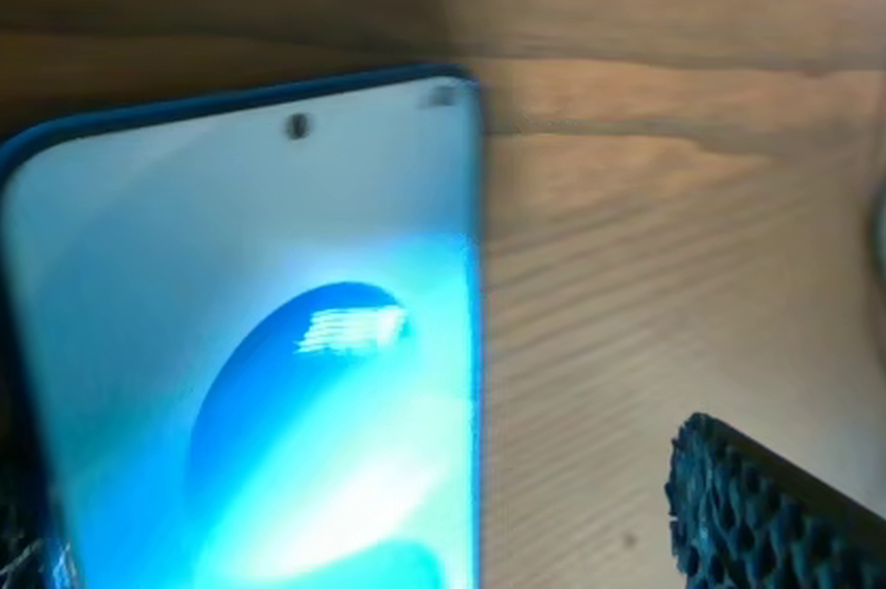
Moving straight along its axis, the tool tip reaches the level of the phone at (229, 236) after 0.4 inches.
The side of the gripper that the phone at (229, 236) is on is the left.
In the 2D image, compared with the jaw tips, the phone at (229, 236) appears higher.
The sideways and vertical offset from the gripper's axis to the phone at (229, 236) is 0.8 inches left and 1.1 inches up.
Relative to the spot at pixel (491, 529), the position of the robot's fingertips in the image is higher.
